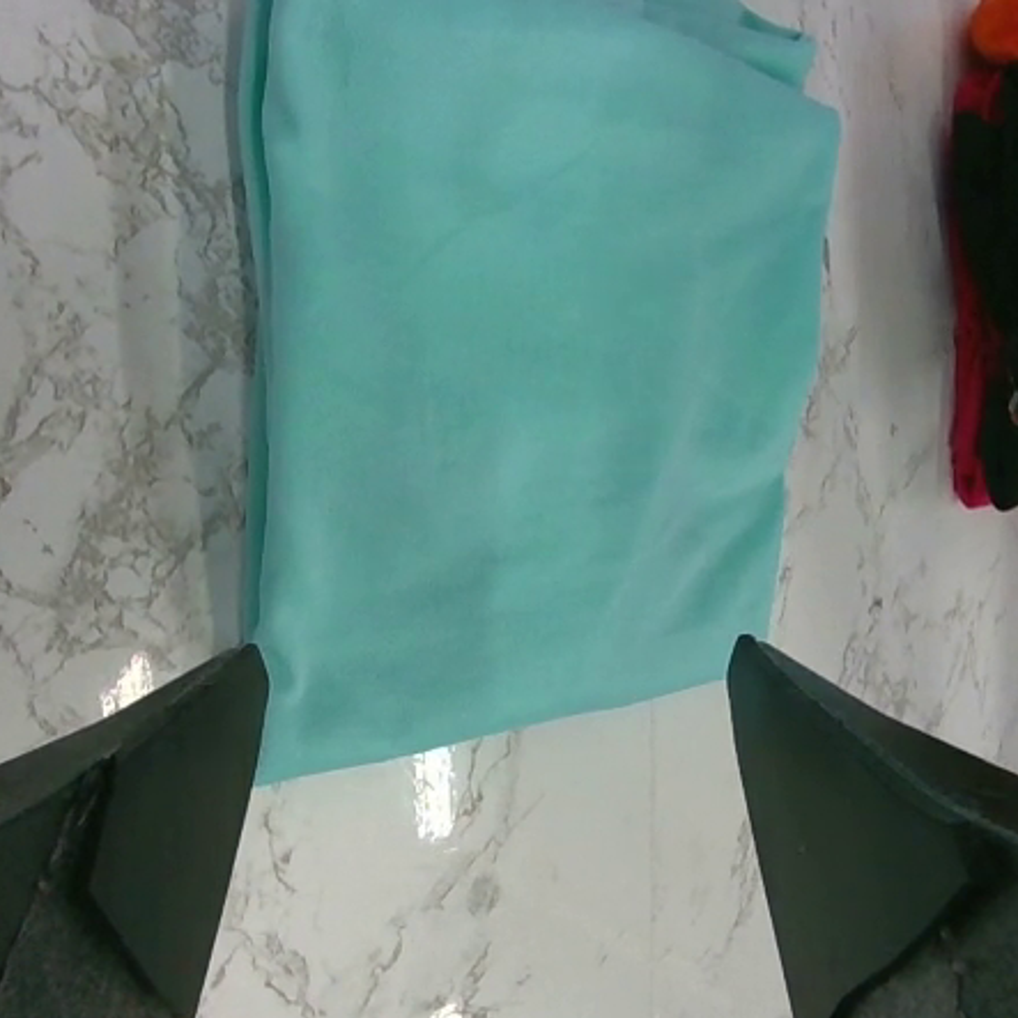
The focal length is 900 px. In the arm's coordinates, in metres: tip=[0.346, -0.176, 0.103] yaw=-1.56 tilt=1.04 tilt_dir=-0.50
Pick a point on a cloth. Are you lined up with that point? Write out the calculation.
Cloth: pixel (538, 217)
Spot straight below the gripper: (289, 632)
Error right in the picture ≈ 0.063 m
Error up in the picture ≈ 0.104 m
Picture right, in the arm's axes = (cos(yaw), sin(yaw)) = (cos(-1.56), sin(-1.56)) = (0.011, -1.000)
Picture up, in the arm's axes = (-sin(yaw), cos(yaw)) = (1.000, 0.011)
Move = error right · picture right + error up · picture up = 0.063 · (0.011, -1.000) + 0.104 · (1.000, 0.011) = (0.105, -0.062) m
New position = tip + move = (0.346, -0.176) + (0.105, -0.062) = (0.451, -0.238) m
Distance to move = √(0.105² + (-0.062)²) = 0.122 m
Lined up (within 0.02 m)? 0.122 ≥ 0.02, so no
